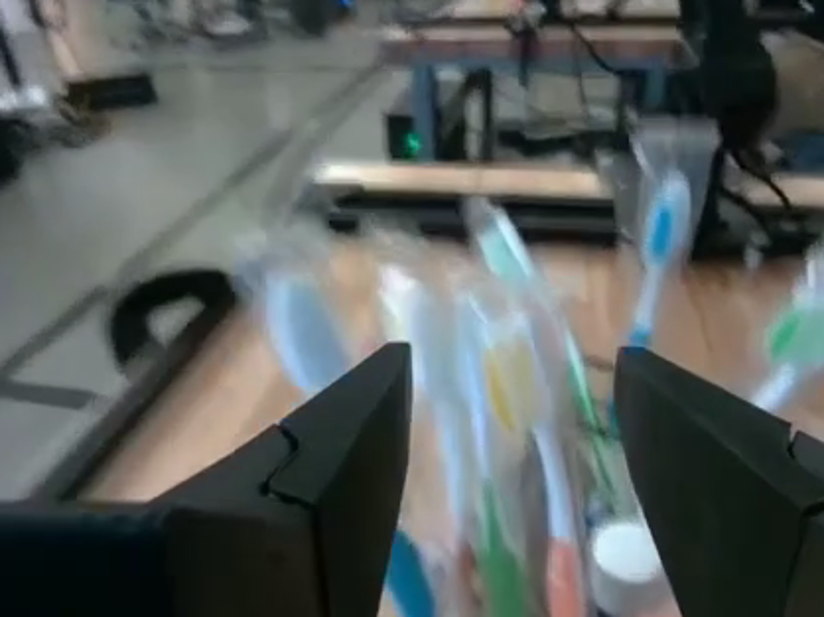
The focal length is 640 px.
teleop check: sideways distance from claw to the toothbrush at (308,340), in mm? Just the number. Count left as positive. +47
fingertips to the toothbrush at (308,340), forward component along the gripper's axis only, in mm? Just the number. 43
